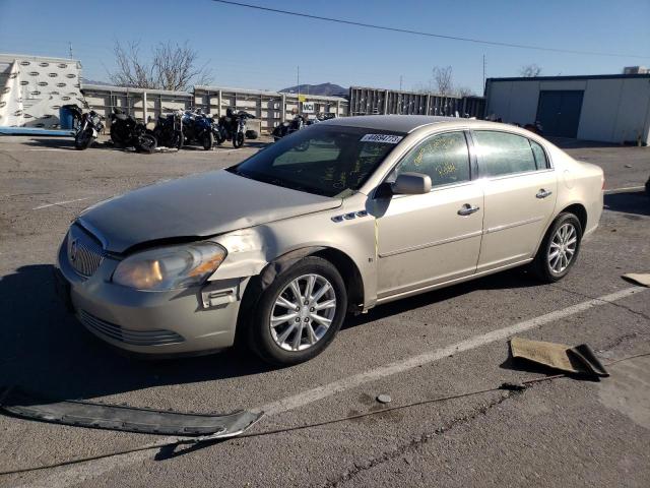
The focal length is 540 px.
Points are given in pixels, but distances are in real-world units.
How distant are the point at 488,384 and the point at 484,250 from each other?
1399 mm

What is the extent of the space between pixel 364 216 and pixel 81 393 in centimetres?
206

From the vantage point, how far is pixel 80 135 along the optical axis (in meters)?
14.3

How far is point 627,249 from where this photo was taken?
273 inches

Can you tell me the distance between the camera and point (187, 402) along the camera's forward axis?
3.12 metres

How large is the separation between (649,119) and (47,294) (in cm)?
2916

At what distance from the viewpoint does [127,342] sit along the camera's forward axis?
3.06 metres

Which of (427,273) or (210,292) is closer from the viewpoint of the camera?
(210,292)

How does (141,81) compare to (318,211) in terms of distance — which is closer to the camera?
(318,211)

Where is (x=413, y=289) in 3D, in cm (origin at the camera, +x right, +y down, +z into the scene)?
(68, 34, 415)

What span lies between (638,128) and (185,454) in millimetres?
29872

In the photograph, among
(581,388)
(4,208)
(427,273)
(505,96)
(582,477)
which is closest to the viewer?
(582,477)

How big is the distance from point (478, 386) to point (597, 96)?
2922 cm

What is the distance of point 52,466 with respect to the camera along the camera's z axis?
255 cm

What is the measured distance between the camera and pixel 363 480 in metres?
2.56

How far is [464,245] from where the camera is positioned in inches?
172

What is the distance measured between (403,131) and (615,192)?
9.52 meters

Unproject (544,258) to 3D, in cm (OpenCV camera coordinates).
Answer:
(209, 14, 518)

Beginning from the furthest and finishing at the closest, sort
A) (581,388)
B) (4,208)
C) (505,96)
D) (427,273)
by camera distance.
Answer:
(505,96) > (4,208) > (427,273) > (581,388)

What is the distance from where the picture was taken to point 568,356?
3.83m

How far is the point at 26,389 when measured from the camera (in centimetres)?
313

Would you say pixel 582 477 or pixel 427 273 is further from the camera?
pixel 427 273

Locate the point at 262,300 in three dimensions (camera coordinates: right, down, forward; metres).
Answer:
(-0.37, 0.34, 3.25)
